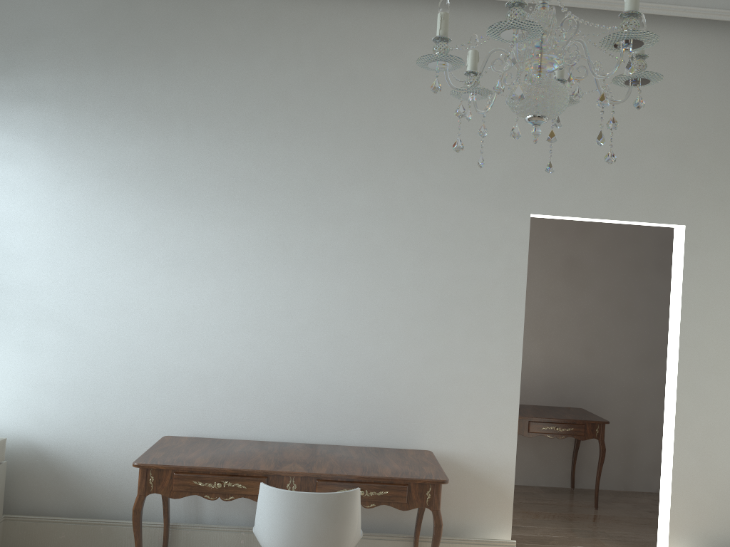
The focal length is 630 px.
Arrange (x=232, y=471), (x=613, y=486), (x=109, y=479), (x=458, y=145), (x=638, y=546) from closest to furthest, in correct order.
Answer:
(x=458, y=145), (x=232, y=471), (x=109, y=479), (x=638, y=546), (x=613, y=486)

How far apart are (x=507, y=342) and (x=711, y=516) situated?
60.3 inches

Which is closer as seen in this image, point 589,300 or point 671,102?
point 671,102

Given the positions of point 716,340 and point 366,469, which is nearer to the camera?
point 366,469

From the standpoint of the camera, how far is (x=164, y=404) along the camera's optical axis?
11.4 feet

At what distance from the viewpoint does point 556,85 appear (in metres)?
1.57

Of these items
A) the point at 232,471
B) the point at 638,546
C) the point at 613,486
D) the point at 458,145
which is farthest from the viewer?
the point at 613,486

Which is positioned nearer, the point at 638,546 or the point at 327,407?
the point at 327,407

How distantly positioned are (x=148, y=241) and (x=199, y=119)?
2.40ft

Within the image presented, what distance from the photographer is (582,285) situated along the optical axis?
206 inches

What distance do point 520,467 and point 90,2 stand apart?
4495 millimetres

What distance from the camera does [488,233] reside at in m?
3.57

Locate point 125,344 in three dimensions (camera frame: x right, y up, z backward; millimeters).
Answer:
(-1313, -388, -3460)

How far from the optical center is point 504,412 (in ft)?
11.6

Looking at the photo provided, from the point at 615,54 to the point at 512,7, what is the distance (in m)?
2.58

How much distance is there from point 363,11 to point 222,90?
0.91 meters

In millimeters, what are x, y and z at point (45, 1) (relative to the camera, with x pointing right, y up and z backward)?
(-1763, 1500, -3486)

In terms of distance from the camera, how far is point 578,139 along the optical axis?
3.61m

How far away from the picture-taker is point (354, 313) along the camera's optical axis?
3.52 metres

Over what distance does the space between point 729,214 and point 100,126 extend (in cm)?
359

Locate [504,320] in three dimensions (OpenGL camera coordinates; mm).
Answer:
(785, -263, -3563)

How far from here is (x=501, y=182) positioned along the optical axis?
3582 mm

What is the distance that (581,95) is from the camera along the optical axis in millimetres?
1638
